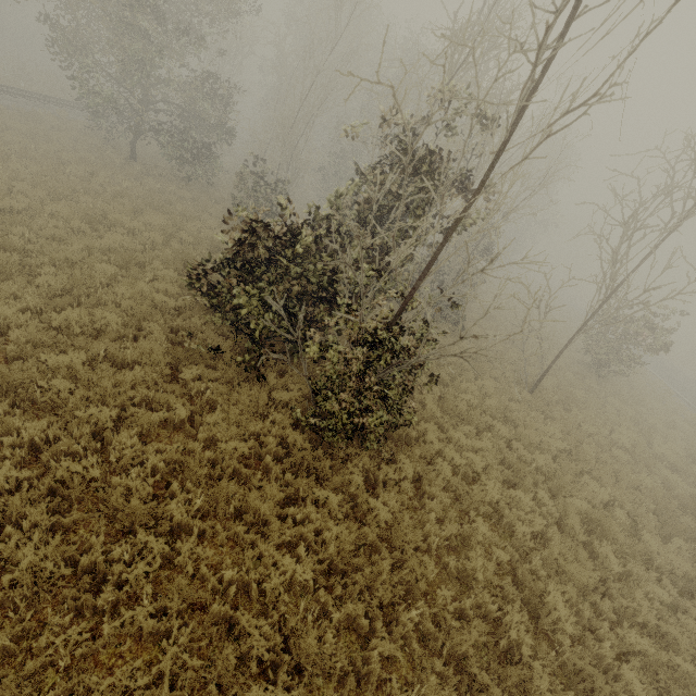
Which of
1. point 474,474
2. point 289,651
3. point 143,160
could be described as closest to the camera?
point 289,651

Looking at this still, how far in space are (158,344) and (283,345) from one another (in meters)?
3.10

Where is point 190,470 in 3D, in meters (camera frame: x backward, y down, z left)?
(-5.57, 1.96, 2.52)

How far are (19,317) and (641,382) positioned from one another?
28.4 meters

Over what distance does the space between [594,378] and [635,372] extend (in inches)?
68.4

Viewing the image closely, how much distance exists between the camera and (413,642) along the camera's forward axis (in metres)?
4.69

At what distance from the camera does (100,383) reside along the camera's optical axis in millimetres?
5758

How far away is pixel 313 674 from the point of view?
12.6 feet

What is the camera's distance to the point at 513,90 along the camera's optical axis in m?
11.2

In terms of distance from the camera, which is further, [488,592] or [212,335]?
[212,335]

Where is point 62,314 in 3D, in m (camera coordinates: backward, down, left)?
(-6.82, -0.65, 5.59)

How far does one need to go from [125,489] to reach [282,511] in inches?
89.6

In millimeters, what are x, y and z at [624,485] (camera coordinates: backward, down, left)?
(-10086, 3987, -8021)

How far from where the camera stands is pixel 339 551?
539 cm

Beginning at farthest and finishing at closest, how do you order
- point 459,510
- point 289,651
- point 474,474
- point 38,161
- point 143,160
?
1. point 143,160
2. point 38,161
3. point 474,474
4. point 459,510
5. point 289,651

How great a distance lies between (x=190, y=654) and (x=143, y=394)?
163 inches

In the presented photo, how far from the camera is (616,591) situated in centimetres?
684

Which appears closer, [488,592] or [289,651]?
[289,651]

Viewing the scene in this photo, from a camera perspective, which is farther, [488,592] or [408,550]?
[488,592]

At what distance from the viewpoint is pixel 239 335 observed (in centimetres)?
923

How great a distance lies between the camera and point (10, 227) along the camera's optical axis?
914cm

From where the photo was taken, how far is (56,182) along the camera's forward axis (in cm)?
1273

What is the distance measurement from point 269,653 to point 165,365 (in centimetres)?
545
